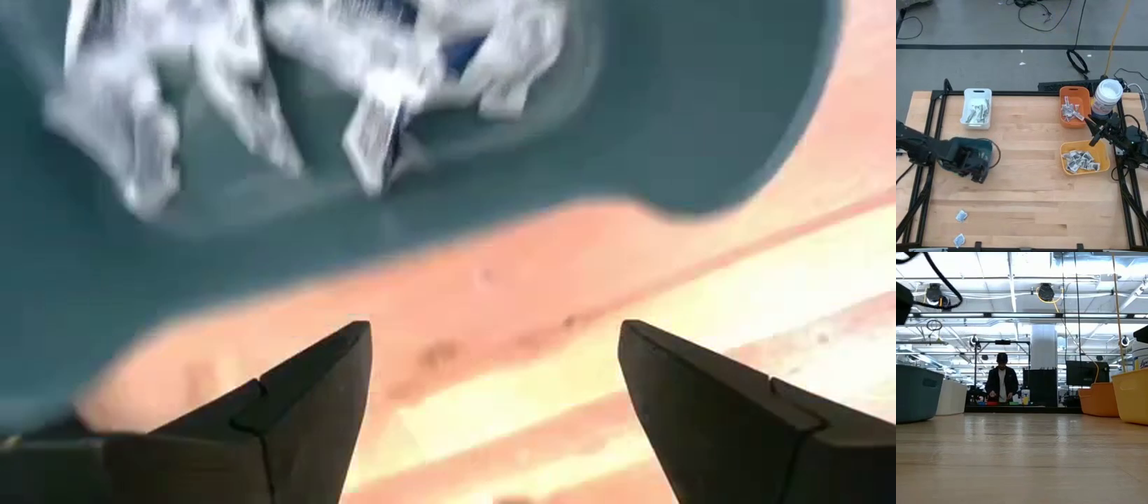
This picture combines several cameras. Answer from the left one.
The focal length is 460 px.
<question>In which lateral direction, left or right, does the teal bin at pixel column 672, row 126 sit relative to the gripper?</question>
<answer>For the teal bin at pixel column 672, row 126, it's right.</answer>
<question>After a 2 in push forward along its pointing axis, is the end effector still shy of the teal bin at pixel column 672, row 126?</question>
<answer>yes</answer>
